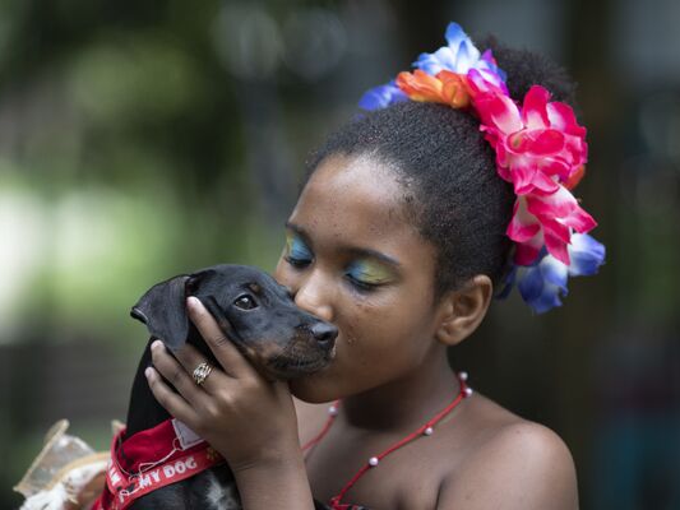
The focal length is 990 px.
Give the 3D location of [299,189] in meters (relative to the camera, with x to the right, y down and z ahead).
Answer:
(-0.11, -0.18, 2.66)

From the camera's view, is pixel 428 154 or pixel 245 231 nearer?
pixel 428 154

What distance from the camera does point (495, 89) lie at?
240 centimetres

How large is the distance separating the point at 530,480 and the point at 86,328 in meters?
11.9

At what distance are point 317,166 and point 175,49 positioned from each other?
277 inches

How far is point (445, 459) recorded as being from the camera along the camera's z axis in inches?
88.7

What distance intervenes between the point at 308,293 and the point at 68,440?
89cm

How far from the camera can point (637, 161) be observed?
277 inches

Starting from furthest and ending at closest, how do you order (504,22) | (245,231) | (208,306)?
(245,231) > (504,22) > (208,306)

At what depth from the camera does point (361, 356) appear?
2.18 m

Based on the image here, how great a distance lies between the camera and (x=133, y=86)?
9583mm

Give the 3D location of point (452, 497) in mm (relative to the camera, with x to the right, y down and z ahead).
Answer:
(242, 524, 2130)

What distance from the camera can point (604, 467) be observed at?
6.07 metres

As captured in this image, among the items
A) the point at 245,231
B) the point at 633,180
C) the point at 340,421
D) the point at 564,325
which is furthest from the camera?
the point at 245,231

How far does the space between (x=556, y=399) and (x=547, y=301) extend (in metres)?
2.62

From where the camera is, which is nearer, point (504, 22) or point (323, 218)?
point (323, 218)

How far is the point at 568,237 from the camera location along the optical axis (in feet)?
7.78

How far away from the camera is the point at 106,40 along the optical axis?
29.0 ft

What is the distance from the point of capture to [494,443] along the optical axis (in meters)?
2.19

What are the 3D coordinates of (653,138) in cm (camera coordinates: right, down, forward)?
(221, -82, 695)

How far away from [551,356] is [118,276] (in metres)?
8.36

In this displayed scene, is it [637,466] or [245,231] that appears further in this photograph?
[245,231]

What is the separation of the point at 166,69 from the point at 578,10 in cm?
513
